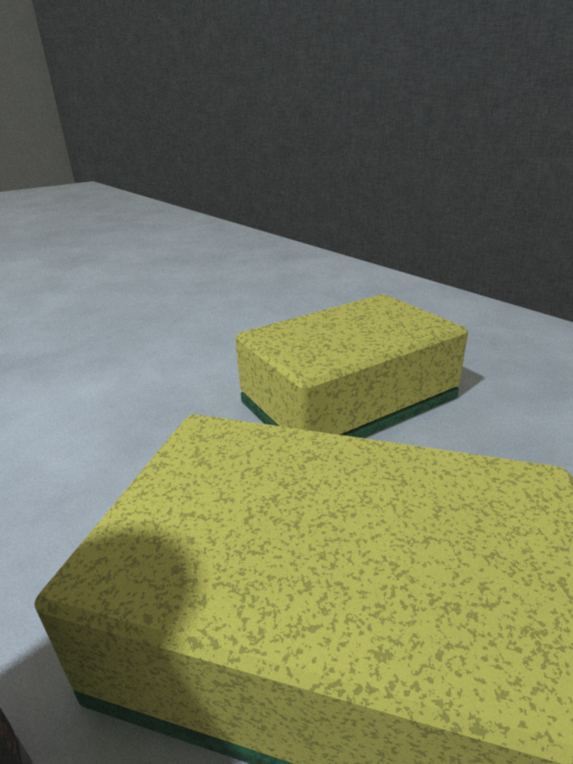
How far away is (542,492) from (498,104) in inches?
87.52

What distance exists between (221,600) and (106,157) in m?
3.21

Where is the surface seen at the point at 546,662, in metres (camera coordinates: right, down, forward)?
(0.046, 0.049, 0.086)

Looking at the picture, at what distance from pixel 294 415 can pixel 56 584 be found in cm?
10.5

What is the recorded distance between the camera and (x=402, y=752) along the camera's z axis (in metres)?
0.09

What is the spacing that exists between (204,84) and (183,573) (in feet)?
8.98

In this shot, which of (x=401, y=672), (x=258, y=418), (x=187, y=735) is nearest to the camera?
(x=401, y=672)

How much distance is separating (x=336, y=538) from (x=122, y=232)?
548 millimetres

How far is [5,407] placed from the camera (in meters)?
0.24

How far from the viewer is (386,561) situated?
4.16 inches

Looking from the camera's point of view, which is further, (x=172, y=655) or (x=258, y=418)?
(x=258, y=418)

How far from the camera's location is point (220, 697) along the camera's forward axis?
9.5 centimetres

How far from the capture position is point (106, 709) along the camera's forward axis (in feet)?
0.38

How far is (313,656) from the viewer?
8.8 centimetres

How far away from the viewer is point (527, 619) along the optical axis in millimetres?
93

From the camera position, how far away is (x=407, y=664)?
8.6 centimetres

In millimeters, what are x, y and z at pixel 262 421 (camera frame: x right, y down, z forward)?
(-11, 18, 220)

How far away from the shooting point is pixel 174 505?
0.403 feet

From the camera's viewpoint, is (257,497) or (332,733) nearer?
(332,733)

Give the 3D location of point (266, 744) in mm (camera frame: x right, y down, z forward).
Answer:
(-4, 74, 100)

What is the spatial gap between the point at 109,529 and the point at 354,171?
238.4cm

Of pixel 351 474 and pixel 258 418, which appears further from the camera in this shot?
pixel 258 418

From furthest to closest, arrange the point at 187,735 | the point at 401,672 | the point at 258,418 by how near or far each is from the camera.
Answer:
the point at 258,418
the point at 187,735
the point at 401,672
